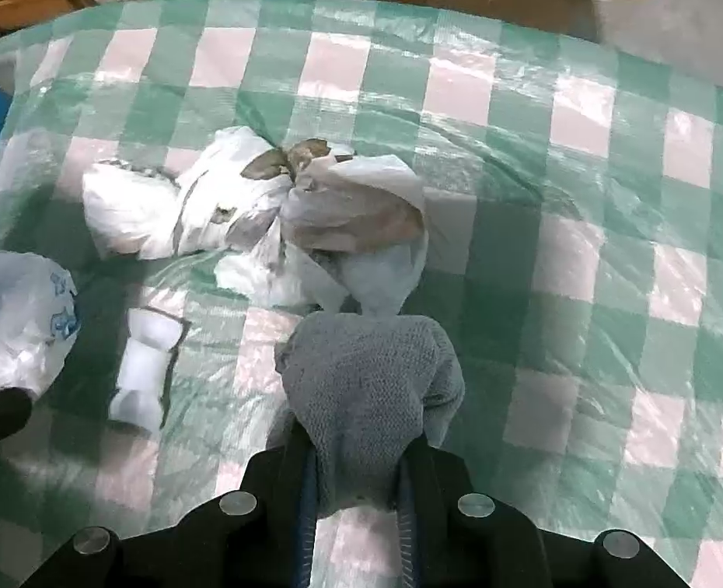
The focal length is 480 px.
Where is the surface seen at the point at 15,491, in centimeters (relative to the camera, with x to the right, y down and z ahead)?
(-17.8, 10.2, 18.4)

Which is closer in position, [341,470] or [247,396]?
[341,470]

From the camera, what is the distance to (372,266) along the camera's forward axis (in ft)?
0.572

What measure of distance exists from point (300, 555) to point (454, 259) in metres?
0.153

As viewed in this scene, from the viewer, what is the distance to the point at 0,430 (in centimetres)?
12.2

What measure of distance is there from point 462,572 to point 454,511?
0.013 m

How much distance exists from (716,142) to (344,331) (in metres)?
0.214

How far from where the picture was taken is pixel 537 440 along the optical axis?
0.622 feet

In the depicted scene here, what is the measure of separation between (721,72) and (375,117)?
78.0 centimetres

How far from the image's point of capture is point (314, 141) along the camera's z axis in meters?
0.201

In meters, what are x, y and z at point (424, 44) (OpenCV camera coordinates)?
(0.030, -0.117, 0.202)

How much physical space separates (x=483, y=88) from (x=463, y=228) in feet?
0.219

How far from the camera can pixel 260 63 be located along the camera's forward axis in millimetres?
213

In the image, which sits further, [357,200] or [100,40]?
[100,40]

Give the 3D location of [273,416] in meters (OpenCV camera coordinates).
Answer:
(-0.037, 0.052, 0.197)

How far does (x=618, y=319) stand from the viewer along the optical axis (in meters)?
0.192

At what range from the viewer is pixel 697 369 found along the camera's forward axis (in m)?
0.184

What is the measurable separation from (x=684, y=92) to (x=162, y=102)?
0.868 feet

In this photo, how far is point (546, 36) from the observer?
0.192 meters

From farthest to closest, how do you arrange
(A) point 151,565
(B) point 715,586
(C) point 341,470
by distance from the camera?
(B) point 715,586 → (C) point 341,470 → (A) point 151,565

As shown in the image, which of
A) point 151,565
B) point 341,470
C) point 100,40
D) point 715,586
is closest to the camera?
point 151,565

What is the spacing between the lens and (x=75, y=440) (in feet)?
0.633

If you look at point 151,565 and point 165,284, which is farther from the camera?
point 165,284
